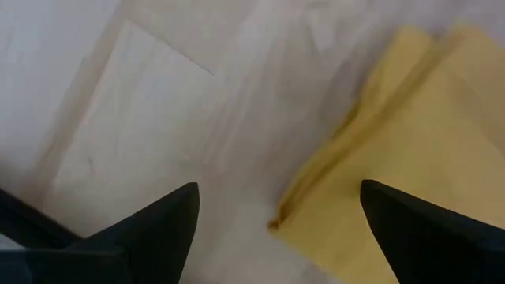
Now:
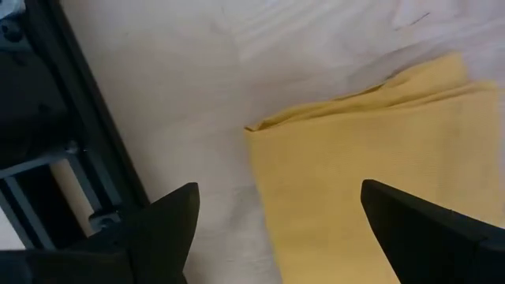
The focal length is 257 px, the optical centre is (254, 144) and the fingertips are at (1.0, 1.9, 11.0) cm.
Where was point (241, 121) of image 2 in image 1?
[261, 220]
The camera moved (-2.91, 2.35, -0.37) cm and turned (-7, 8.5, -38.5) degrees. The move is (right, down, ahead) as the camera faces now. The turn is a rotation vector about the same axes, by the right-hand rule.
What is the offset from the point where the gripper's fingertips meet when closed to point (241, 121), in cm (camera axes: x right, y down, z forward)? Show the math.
Match in image 1: (261, 220)
Lens distortion: small
Corrected for the turn = (261, 220) rotated by (7, -8.5, 38.5) degrees = (187, 166)
Parallax in x = 187 - 241 = -54 px
Pixels from centre = 187 - 254 = -67 px
Depth = (focal length * move right - pixels from centre * move ahead) / parallax = (257 * (-2.91) - (-67) * (-0.37)) / (-54) = (-747.87 - 24.79) / (-54) = -772.66 / (-54) = 14.3 cm
Right of the camera = (x - centre x) * depth / focal length = (241 - 254) * 14.3 / 257 = -0.7 cm
Down from the camera = (y - centre y) * depth / focal length = (121 - 144) * 14.3 / 257 = -1.3 cm
Offset = (right, down, depth) - fingertips = (-0.7, -1.3, 14.3) - (1.0, 1.9, 11.0) = (-1.7, -3.2, 3.3) cm
Would the fingertips close on that exact spot? no
